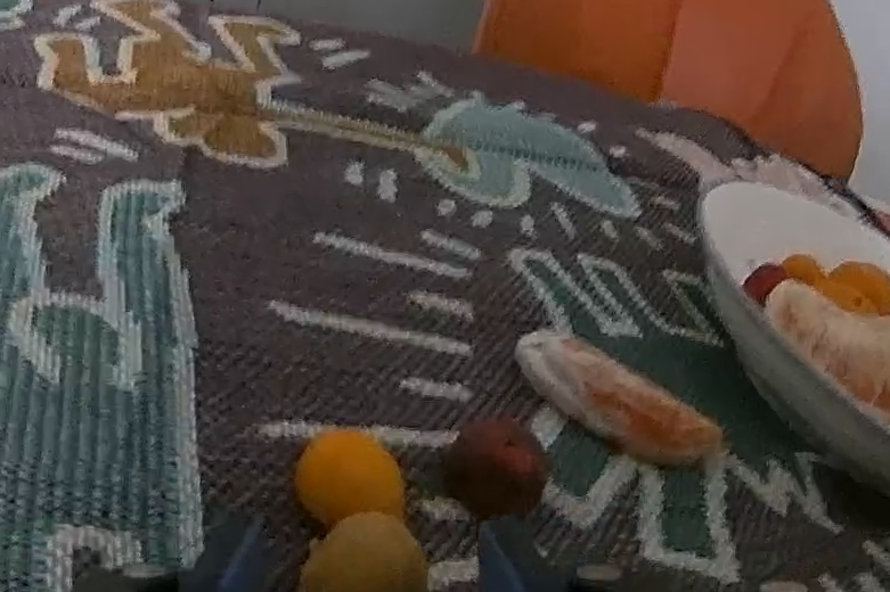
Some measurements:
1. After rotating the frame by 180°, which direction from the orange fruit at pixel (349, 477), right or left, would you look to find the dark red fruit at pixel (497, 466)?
left
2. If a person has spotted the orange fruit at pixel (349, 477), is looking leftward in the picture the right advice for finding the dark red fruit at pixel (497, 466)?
no
